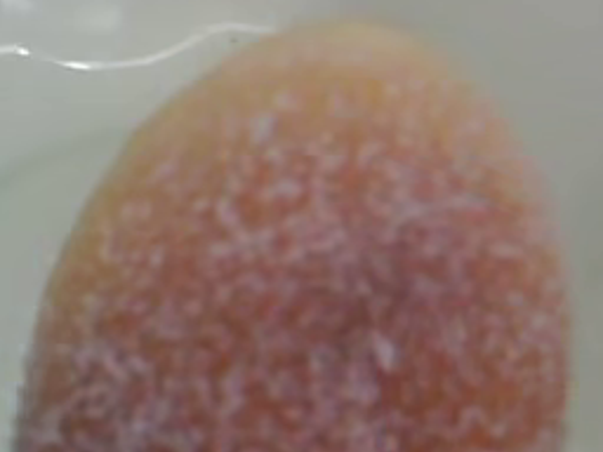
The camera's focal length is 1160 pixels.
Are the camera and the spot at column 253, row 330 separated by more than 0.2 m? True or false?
False
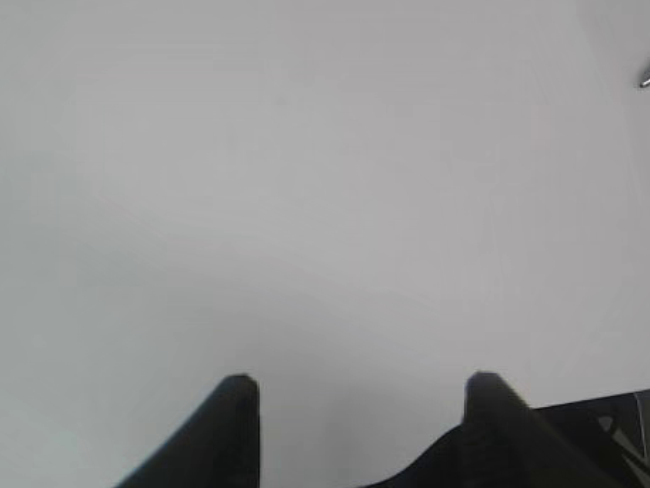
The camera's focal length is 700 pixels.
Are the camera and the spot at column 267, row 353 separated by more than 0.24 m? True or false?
True
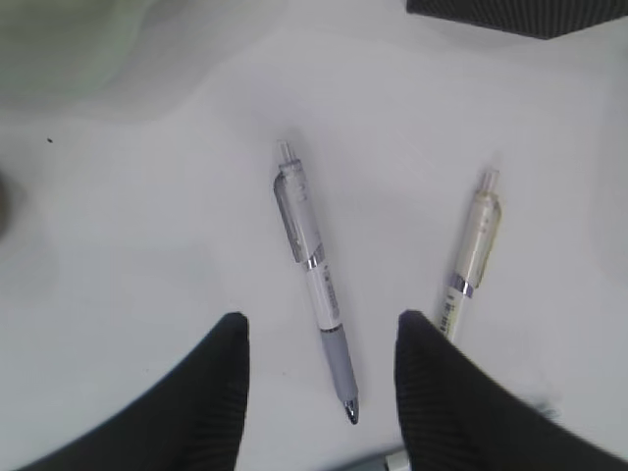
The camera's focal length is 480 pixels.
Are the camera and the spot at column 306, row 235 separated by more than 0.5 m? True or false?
False
